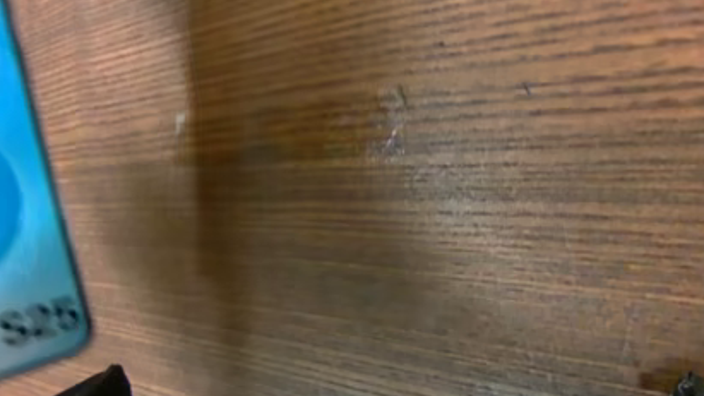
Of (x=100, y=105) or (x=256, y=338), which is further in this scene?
(x=100, y=105)

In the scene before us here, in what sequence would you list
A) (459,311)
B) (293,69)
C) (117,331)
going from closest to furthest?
(459,311)
(293,69)
(117,331)

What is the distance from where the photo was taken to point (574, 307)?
0.354ft

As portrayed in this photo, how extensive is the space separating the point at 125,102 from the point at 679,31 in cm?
17.8

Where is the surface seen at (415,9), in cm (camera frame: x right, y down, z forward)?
(1.5, -4.4, 13.0)

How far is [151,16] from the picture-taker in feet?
0.642

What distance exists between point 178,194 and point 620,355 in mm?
140

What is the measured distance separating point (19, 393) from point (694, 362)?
280 millimetres

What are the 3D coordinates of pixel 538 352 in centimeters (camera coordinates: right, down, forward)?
(3.9, 3.2, 11.3)

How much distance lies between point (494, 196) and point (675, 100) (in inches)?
1.57

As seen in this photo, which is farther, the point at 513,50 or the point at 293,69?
the point at 293,69

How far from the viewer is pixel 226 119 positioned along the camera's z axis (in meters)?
0.171

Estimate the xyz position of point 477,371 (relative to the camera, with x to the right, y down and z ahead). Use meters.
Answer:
(0.028, 0.039, 0.122)

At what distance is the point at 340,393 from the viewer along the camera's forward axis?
0.147 m

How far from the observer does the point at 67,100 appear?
0.231 metres

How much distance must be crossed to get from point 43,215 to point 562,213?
0.439 ft

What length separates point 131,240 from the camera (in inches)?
8.07

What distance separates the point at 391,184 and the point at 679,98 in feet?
0.212

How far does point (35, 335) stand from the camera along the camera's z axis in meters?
0.153

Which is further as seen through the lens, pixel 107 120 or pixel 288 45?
pixel 107 120

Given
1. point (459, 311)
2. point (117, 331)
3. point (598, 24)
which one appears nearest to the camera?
point (598, 24)

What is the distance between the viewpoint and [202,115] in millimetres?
178

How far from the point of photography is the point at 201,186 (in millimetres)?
179
